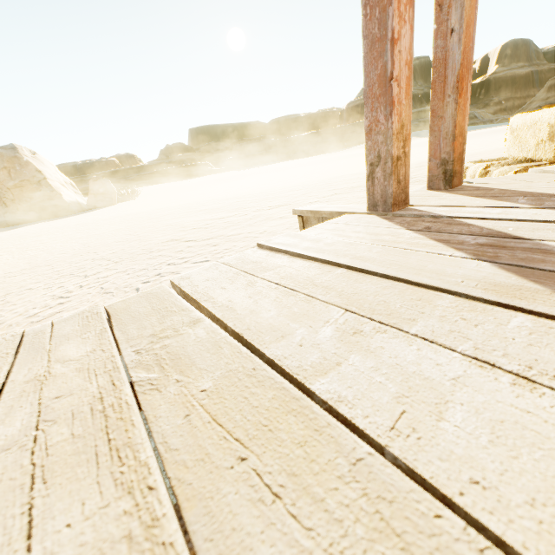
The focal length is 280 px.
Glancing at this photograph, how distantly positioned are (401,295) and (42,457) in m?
0.81

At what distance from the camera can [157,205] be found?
11148 millimetres

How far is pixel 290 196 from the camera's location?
21.8 feet

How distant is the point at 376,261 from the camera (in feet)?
3.15

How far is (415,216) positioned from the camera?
57.5 inches

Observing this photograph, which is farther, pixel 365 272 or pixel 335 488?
pixel 365 272

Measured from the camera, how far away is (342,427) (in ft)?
1.36

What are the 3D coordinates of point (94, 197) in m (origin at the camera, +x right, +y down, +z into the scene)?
(-11.03, -4.85, 16.77)

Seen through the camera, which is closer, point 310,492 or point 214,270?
point 310,492

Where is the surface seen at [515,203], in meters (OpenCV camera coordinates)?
(1.17, -0.37, 1.37)

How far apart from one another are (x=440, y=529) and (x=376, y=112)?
5.50 ft

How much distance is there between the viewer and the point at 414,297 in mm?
721

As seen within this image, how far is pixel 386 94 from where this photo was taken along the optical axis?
4.59 ft

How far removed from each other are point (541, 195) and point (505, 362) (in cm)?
146

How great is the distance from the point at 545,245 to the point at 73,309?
284cm

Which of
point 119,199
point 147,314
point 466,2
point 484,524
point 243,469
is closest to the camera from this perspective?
point 484,524

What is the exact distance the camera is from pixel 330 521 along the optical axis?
0.31 metres

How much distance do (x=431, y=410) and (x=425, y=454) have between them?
0.25ft

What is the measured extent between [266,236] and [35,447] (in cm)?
303

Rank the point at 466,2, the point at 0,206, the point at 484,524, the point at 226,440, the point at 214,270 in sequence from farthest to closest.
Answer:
the point at 0,206 → the point at 466,2 → the point at 214,270 → the point at 226,440 → the point at 484,524

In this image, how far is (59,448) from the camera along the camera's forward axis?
1.52 ft

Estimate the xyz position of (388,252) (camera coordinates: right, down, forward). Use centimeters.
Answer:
(41, -9, 102)

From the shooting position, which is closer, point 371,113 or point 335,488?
point 335,488
